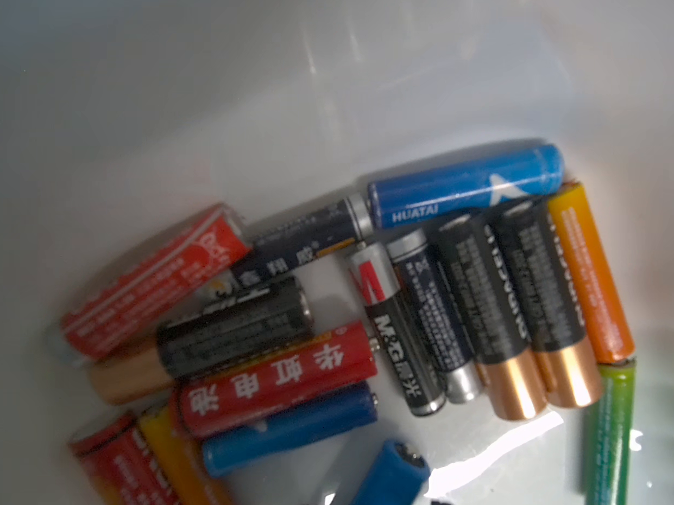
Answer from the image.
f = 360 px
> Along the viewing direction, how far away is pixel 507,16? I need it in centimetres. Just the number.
8.2
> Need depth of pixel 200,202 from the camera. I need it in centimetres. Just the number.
9.0
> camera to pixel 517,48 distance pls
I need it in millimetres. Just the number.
83
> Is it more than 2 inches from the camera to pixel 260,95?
Yes
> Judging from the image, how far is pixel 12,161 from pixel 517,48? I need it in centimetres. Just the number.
11.2
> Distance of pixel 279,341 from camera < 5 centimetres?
No
